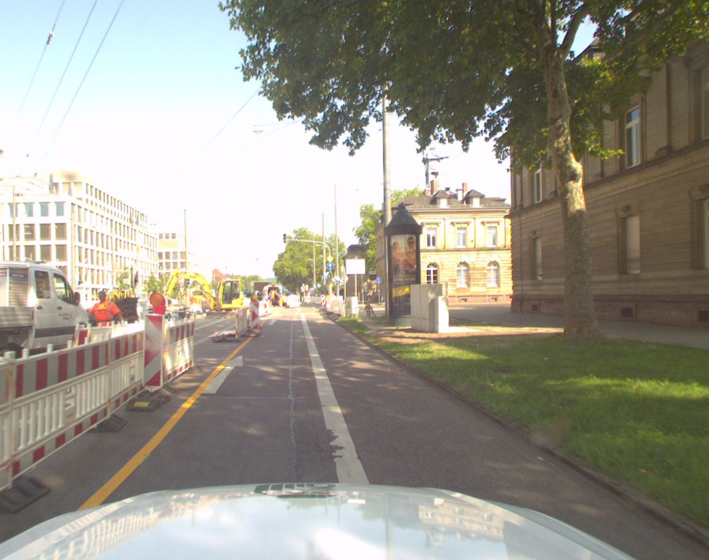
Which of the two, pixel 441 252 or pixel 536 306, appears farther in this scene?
pixel 441 252

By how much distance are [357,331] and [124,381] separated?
1385 cm

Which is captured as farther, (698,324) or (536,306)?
(536,306)

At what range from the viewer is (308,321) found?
28032mm

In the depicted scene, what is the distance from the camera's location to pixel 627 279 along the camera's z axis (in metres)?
20.0

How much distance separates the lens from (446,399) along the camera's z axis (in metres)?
7.69

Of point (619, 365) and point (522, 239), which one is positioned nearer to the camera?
point (619, 365)

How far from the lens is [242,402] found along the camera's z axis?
700 cm

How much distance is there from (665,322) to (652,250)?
96.8 inches

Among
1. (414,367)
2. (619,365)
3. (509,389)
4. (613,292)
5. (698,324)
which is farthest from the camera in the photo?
(613,292)

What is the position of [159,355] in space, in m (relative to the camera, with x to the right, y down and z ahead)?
(-2.84, 1.07, 6.81)

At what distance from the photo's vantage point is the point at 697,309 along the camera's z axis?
16567 mm

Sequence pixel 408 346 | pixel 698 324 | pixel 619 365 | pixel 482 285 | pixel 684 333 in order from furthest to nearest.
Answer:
pixel 482 285
pixel 698 324
pixel 684 333
pixel 408 346
pixel 619 365

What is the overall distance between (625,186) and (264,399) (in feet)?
57.7

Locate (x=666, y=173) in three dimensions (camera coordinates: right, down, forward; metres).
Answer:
(9.91, -3.40, 17.90)

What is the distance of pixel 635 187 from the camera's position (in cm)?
1944

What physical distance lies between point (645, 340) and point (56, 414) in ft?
39.6

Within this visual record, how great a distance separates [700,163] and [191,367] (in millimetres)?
16052

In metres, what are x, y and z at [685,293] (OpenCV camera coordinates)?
(10.17, 0.46, 17.24)

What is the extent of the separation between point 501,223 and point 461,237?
14.7ft

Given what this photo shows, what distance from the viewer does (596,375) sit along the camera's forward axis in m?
8.29

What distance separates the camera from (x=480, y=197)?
57.4 meters

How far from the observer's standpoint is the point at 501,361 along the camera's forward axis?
33.3 feet
